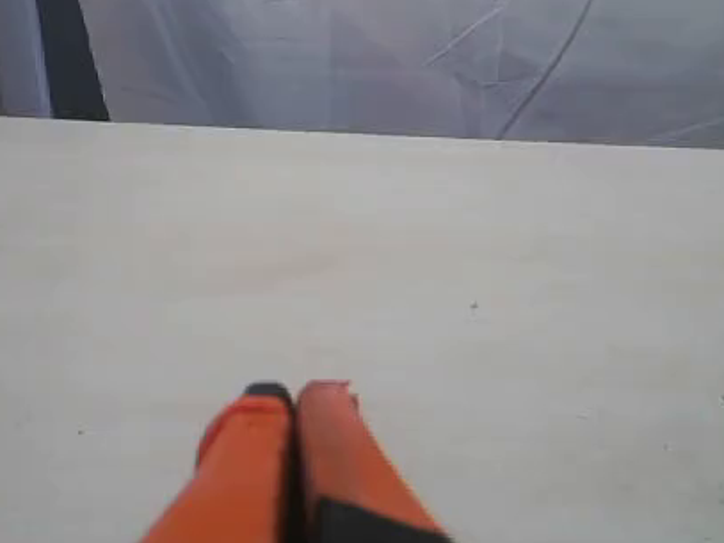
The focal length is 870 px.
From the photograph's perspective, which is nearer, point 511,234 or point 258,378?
point 258,378

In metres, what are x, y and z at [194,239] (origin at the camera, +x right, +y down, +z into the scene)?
(-0.105, -0.020, 0.545)

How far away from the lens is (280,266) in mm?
522

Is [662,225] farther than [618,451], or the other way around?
[662,225]

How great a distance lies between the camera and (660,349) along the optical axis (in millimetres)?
475

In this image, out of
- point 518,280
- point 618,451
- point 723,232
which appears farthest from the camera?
point 723,232

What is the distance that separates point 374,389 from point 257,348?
6.6 cm

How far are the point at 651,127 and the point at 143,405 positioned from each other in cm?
60.3

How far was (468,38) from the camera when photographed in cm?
80.4

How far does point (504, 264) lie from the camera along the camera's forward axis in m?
0.54

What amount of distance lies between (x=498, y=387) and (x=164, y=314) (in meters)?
0.18

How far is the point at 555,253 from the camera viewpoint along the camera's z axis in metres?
0.56

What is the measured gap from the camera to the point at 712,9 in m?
0.77

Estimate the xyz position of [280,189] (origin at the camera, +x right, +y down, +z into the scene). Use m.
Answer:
(-0.057, -0.057, 0.609)

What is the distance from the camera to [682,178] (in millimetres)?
659

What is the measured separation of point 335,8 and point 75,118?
373 mm

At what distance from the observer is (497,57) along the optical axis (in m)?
0.81

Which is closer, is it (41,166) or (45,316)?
(45,316)

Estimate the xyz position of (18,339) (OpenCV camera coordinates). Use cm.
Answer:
(-17.9, 3.5, 44.8)

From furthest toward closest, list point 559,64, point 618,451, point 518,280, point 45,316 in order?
point 559,64 > point 518,280 > point 45,316 > point 618,451

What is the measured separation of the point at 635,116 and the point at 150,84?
47.5 centimetres

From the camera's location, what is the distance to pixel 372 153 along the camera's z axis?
670 mm

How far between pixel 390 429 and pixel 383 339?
0.224 ft
